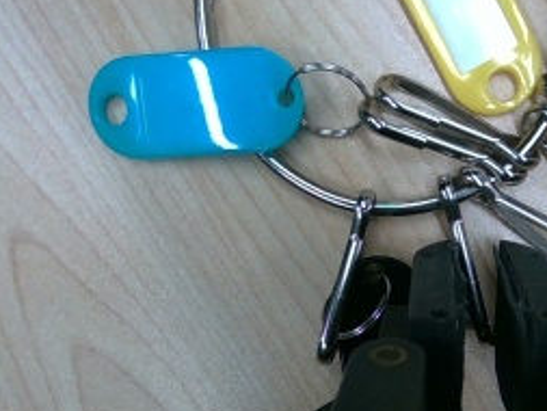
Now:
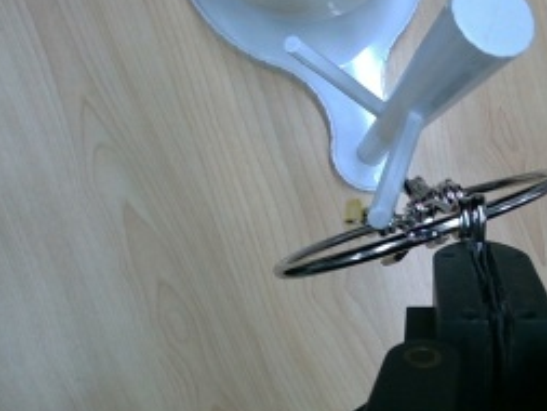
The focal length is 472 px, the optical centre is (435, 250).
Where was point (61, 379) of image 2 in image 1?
out of view
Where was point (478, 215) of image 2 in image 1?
moved
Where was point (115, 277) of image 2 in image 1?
out of view
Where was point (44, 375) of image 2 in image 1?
out of view
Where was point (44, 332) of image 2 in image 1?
out of view
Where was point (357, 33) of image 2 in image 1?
out of view
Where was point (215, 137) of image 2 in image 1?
out of view
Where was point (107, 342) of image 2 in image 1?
out of view
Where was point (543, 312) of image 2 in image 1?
on the gripper
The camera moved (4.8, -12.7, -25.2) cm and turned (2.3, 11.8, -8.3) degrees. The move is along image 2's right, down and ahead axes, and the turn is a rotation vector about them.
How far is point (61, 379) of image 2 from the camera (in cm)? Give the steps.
Match in image 1: out of view, so can't triangulate
Depth by eye ≈ 31.2 cm
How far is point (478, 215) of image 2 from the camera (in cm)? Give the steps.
Match in image 1: it moved, so can't triangulate
Depth by eye ≈ 12.2 cm
